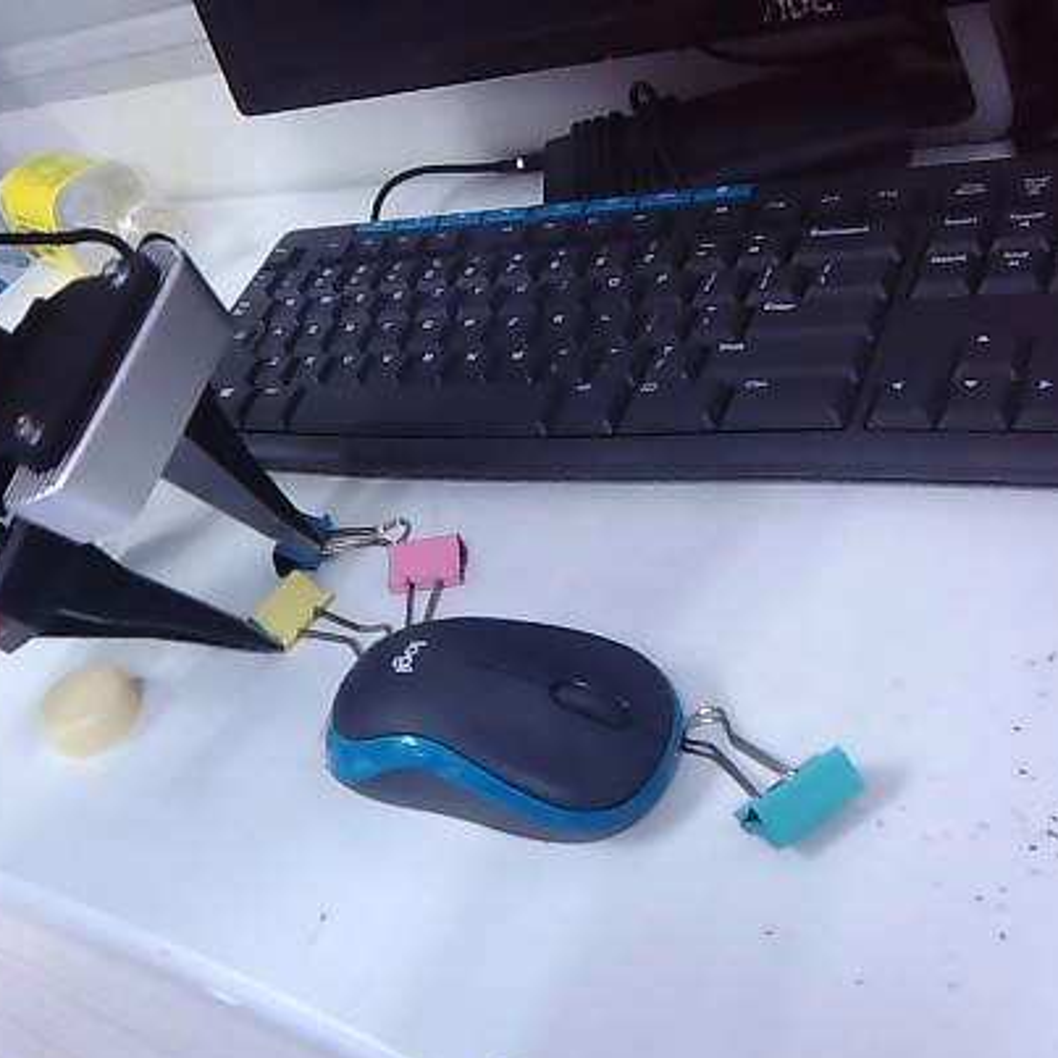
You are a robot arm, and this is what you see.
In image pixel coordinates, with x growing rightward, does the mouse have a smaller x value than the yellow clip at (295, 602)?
no
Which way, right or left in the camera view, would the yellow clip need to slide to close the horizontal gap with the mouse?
right
